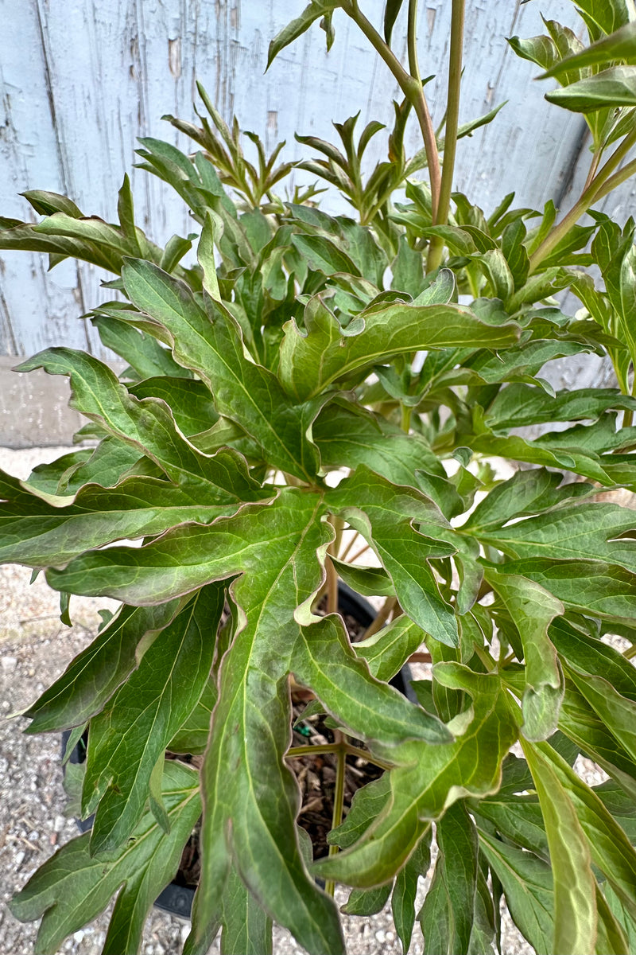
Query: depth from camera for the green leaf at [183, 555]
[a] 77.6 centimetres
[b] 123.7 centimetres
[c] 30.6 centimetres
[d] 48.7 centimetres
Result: c
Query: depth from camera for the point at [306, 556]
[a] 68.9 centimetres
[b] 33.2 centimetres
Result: b
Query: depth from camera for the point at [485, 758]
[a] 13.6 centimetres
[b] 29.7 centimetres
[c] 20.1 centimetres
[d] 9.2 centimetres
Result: b
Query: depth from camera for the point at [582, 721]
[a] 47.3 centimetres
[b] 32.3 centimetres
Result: b
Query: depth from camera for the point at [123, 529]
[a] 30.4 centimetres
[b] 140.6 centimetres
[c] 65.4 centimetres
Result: a
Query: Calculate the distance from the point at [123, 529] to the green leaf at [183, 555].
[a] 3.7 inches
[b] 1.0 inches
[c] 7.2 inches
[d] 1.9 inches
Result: b
